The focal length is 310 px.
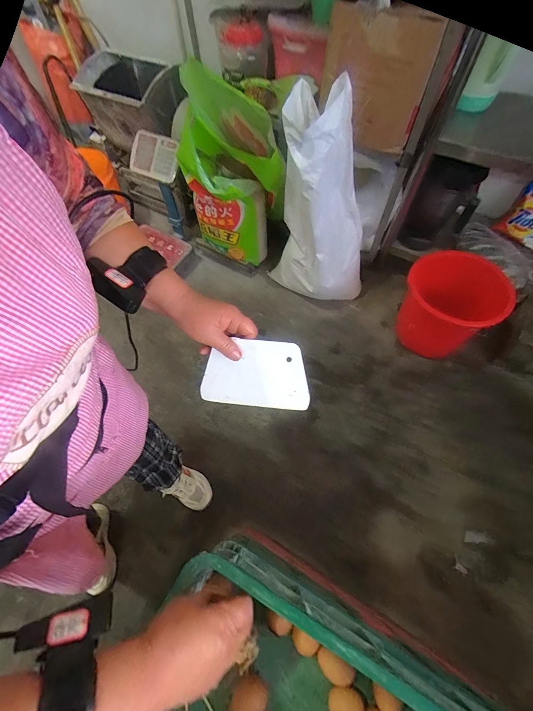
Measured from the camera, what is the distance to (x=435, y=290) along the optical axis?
142.6cm

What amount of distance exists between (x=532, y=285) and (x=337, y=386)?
0.834 m

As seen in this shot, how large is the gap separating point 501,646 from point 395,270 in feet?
4.418

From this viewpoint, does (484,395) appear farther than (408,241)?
No

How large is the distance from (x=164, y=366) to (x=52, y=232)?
3.576 ft

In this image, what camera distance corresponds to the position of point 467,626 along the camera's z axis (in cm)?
87.9

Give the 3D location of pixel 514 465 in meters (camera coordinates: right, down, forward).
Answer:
(0.868, 0.386, 1.074)

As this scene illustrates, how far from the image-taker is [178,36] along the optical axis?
50.40 inches

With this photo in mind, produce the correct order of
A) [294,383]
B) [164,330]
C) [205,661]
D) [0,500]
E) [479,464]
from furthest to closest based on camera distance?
1. [164,330]
2. [479,464]
3. [294,383]
4. [205,661]
5. [0,500]

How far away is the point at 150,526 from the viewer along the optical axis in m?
1.038

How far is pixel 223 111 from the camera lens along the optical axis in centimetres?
102.1

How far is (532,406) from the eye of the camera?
1129 millimetres

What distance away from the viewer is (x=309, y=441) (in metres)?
1.152

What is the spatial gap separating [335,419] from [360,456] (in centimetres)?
15.9

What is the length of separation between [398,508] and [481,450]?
0.375 meters

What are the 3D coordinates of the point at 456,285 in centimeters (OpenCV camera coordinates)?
(81.5, -30.1, 131.5)

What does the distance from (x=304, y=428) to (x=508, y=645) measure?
80.6cm

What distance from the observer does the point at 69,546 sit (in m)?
0.487

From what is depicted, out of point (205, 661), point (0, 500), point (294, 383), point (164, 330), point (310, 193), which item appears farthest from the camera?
point (164, 330)

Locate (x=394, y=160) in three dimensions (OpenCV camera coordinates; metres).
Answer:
(0.436, -0.661, 1.039)

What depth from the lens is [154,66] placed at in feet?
4.166

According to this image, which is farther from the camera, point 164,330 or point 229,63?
point 164,330

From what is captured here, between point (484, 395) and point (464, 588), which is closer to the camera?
point (464, 588)
